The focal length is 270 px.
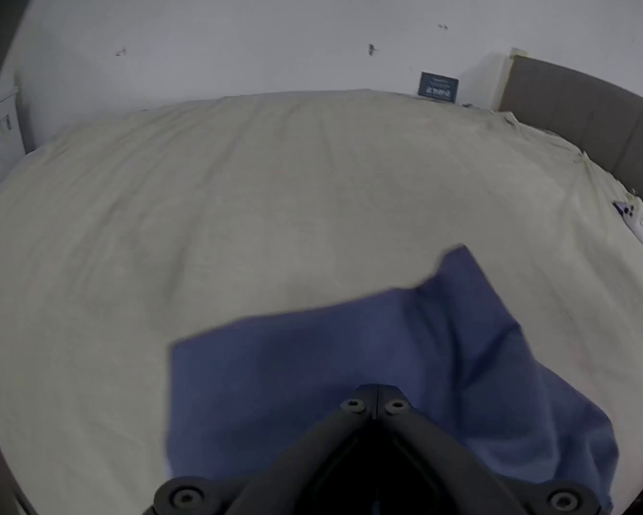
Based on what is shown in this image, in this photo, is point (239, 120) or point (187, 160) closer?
point (187, 160)

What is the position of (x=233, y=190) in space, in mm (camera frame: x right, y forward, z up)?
(-104, 304, 76)

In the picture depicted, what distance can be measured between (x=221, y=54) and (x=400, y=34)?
0.66 m

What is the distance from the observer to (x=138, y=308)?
0.605 ft

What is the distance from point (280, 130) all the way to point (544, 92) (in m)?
0.91

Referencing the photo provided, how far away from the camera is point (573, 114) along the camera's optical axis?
519 mm

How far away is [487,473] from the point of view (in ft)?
0.14

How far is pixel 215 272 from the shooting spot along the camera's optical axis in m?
0.21

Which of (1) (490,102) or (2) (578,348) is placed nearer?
(2) (578,348)

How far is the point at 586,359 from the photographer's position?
14.4 cm

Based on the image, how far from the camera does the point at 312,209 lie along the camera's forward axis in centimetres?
27.8

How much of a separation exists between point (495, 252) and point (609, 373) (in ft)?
0.56

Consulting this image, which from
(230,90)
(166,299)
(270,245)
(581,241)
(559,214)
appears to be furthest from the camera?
(230,90)

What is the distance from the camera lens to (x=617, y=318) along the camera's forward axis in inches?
6.57

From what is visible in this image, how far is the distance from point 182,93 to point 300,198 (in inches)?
37.53

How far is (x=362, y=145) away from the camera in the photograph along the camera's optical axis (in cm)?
41.5

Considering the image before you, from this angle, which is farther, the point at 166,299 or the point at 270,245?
the point at 270,245

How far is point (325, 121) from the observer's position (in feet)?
1.70

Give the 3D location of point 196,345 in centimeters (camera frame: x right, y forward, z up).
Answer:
(-8.2, 16.1, -5.4)

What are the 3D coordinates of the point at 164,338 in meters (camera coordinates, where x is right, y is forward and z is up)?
(-0.112, 0.169, -0.054)

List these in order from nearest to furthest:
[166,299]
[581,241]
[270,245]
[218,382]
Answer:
1. [218,382]
2. [166,299]
3. [270,245]
4. [581,241]

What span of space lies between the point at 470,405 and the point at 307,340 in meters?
0.11

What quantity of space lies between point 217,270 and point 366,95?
0.84m
